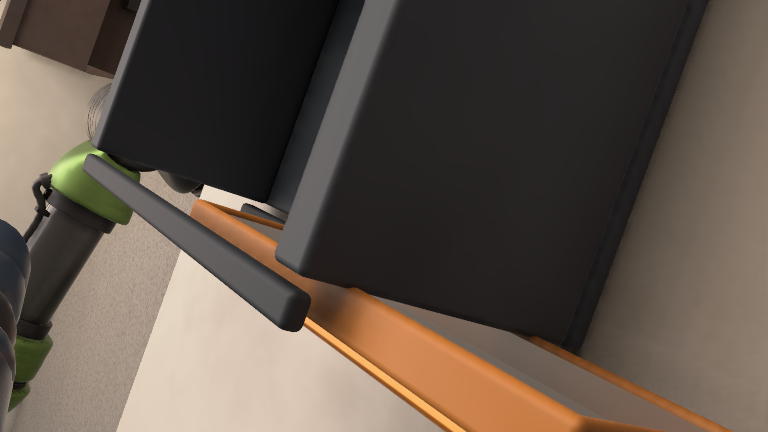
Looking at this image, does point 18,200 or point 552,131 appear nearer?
point 552,131

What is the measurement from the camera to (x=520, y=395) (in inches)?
4.44

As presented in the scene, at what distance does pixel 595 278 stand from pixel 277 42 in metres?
0.214

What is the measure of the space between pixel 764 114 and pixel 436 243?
9.0cm

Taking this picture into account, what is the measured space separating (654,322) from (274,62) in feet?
0.757

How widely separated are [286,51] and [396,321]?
0.797 feet

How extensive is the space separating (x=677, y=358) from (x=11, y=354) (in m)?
0.150

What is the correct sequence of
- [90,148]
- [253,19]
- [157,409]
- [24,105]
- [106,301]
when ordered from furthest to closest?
[24,105]
[106,301]
[90,148]
[157,409]
[253,19]

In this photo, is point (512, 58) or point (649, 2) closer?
point (512, 58)

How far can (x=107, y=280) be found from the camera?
3.264 metres

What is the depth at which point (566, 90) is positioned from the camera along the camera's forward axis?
7.10 inches

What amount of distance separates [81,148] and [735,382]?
1.811ft

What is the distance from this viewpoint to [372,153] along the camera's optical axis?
0.505ft

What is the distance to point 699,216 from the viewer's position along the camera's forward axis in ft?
0.616

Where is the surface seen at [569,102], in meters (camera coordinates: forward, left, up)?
(0.182, -0.046, 0.028)

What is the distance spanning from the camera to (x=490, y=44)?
16.5 cm

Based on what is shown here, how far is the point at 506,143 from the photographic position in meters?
0.173

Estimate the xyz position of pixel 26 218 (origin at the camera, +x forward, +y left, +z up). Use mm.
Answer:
(3684, 1814, -13)

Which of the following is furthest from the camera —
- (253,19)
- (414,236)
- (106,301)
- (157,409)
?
(106,301)

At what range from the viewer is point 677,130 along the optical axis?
20.0 cm

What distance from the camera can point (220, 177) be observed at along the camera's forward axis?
35.2cm

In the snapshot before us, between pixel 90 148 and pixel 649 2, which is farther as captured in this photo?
pixel 90 148

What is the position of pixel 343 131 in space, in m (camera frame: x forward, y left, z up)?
(0.152, 0.008, 0.018)
